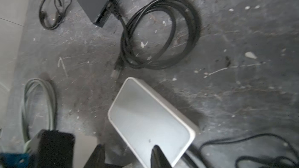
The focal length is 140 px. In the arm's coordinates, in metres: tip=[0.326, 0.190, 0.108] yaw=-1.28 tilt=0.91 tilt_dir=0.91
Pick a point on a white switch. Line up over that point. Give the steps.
White switch: pixel (149, 118)
Spot straight below the gripper: (168, 133)
Offset right in the picture ≈ -0.022 m
Offset up in the picture ≈ 0.013 m
Picture right, in the arm's axes = (cos(yaw), sin(yaw)) = (cos(-1.28), sin(-1.28)) = (0.287, -0.958)
Picture up, in the arm's axes = (-sin(yaw), cos(yaw)) = (0.958, 0.287)
Move = offset right × picture right + offset up × picture up = -0.022 × (0.287, -0.958) + 0.013 × (0.958, 0.287) = (0.006, 0.025) m
Target = tip + move = (0.326, 0.190) + (0.006, 0.025) = (0.332, 0.215) m
Distance to move = √(0.006² + 0.025²) = 0.026 m
Lined up to begin with (within 0.02 m)? 0.026 ≥ 0.02, so no
